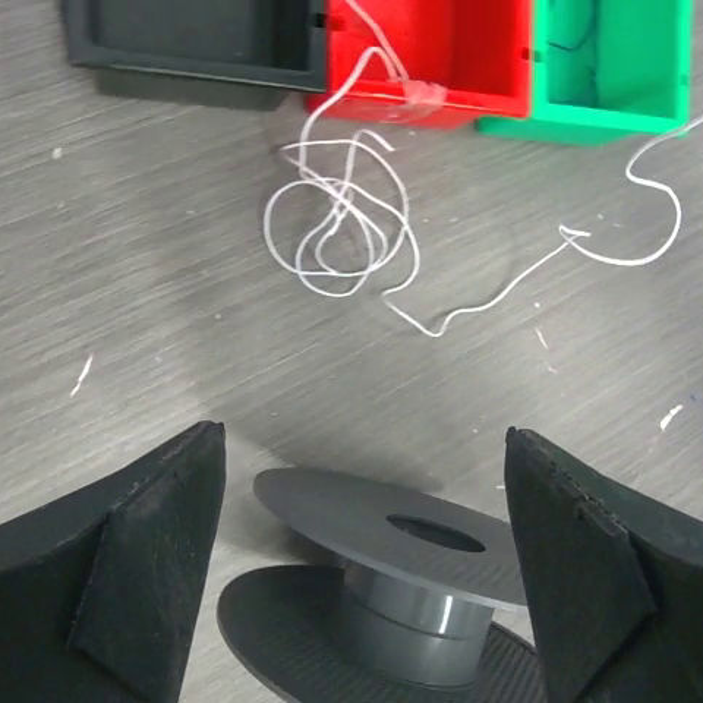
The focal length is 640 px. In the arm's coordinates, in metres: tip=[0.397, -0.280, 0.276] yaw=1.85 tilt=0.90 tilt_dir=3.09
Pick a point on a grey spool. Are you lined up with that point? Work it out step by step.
Grey spool: pixel (371, 630)
Where the gripper would land if lowered straight down: (210, 371)
Error right in the picture ≈ 0.055 m
Error up in the picture ≈ -0.114 m
Picture right, in the arm's axes = (cos(yaw), sin(yaw)) = (cos(1.85), sin(1.85)) = (-0.276, 0.961)
Picture up, in the arm's axes = (-sin(yaw), cos(yaw)) = (-0.961, -0.276)
Move = error right × picture right + error up × picture up = 0.055 × (-0.276, 0.961) + (-0.114) × (-0.961, -0.276) = (0.094, 0.084) m
New position = tip + move = (0.397, -0.280) + (0.094, 0.084) = (0.491, -0.196) m
Distance to move = √(0.094² + 0.084²) = 0.126 m
Lined up (within 0.02 m)? 0.126 ≥ 0.02, so no
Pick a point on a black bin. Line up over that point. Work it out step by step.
Black bin: pixel (229, 72)
Where the gripper would land if lowered straight down: (210, 371)
Error right in the picture ≈ -0.002 m
Error up in the picture ≈ 0.147 m
Picture right, in the arm's axes = (cos(yaw), sin(yaw)) = (cos(1.85), sin(1.85)) = (-0.276, 0.961)
Picture up, in the arm's axes = (-sin(yaw), cos(yaw)) = (-0.961, -0.276)
Move = error right × picture right + error up × picture up = -0.002 × (-0.276, 0.961) + 0.147 × (-0.961, -0.276) = (-0.141, -0.042) m
New position = tip + move = (0.397, -0.280) + (-0.141, -0.042) = (0.256, -0.322) m
Distance to move = √((-0.141)² + (-0.042)²) = 0.147 m
Lined up to begin with (within 0.02 m)? 0.147 ≥ 0.02, so no
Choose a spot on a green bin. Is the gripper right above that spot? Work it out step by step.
Green bin: pixel (612, 44)
Where the gripper would land if lowered straight down: (210, 371)
Error right in the picture ≈ 0.279 m
Error up in the picture ≈ 0.231 m
Picture right, in the arm's axes = (cos(yaw), sin(yaw)) = (cos(1.85), sin(1.85)) = (-0.276, 0.961)
Picture up, in the arm's axes = (-sin(yaw), cos(yaw)) = (-0.961, -0.276)
Move = error right × picture right + error up × picture up = 0.279 × (-0.276, 0.961) + 0.231 × (-0.961, -0.276) = (-0.299, 0.204) m
New position = tip + move = (0.397, -0.280) + (-0.299, 0.204) = (0.098, -0.076) m
Distance to move = √((-0.299)² + 0.204²) = 0.362 m
Lined up (within 0.02 m)? 0.362 ≥ 0.02, so no
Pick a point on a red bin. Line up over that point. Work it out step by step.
Red bin: pixel (462, 40)
Where the gripper would land if lowered straight down: (210, 371)
Error right in the picture ≈ 0.159 m
Error up in the picture ≈ 0.216 m
Picture right, in the arm's axes = (cos(yaw), sin(yaw)) = (cos(1.85), sin(1.85)) = (-0.276, 0.961)
Picture up, in the arm's axes = (-sin(yaw), cos(yaw)) = (-0.961, -0.276)
Move = error right × picture right + error up × picture up = 0.159 × (-0.276, 0.961) + 0.216 × (-0.961, -0.276) = (-0.251, 0.093) m
New position = tip + move = (0.397, -0.280) + (-0.251, 0.093) = (0.146, -0.187) m
Distance to move = √((-0.251)² + 0.093²) = 0.268 m
Lined up to begin with (within 0.02 m)? 0.268 ≥ 0.02, so no
